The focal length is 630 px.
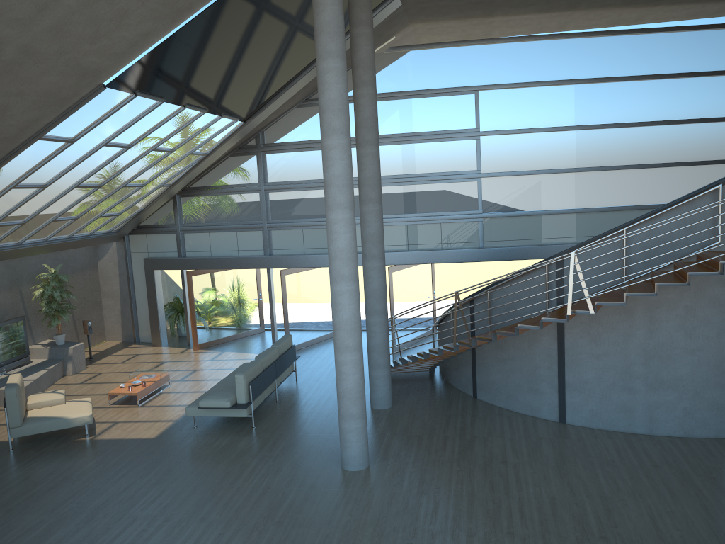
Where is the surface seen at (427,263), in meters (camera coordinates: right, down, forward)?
(1.43, -0.20, 13.89)

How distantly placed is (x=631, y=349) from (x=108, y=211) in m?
10.7

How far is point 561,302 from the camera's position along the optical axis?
932cm

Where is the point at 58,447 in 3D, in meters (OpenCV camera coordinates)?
(-4.72, 2.72, 9.74)

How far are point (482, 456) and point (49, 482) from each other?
5.90 m

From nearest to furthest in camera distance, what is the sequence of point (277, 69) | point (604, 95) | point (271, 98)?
point (277, 69) < point (271, 98) < point (604, 95)

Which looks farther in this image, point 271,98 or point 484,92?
point 484,92

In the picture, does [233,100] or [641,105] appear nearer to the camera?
[233,100]

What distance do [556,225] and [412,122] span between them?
12.8 feet

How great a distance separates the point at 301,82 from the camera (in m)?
12.5

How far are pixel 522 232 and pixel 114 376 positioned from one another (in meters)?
9.42

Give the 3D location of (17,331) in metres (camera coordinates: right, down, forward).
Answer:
(-7.30, 1.25, 13.28)

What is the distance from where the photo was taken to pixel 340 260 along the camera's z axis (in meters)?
7.98

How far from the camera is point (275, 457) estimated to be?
8.90m

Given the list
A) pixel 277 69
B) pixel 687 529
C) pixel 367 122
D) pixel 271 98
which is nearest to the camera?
pixel 687 529

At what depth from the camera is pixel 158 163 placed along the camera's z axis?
12473 millimetres

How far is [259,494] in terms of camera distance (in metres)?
7.86

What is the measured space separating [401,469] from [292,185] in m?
8.00

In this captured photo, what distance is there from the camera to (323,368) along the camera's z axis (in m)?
13.2

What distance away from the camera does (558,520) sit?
22.5 ft

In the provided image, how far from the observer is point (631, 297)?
8807mm

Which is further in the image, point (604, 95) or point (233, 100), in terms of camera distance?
point (604, 95)

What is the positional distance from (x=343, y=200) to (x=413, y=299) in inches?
286
